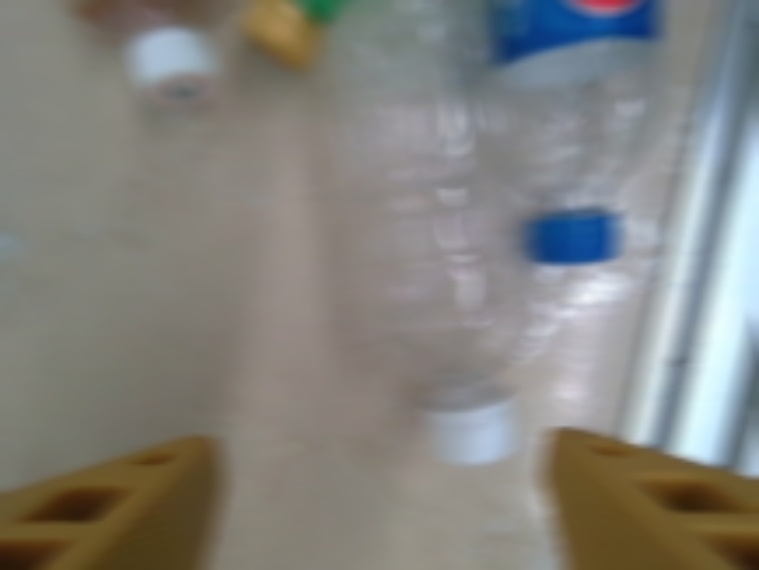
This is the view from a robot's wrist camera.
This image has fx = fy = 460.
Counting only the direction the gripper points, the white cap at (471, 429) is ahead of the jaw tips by 5.3 centimeters.
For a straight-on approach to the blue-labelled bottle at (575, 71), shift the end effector 6.5 centimeters to the right and 6.8 centimeters up.
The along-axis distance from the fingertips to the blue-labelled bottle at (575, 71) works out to 9.7 centimeters.
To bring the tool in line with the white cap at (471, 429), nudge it right.
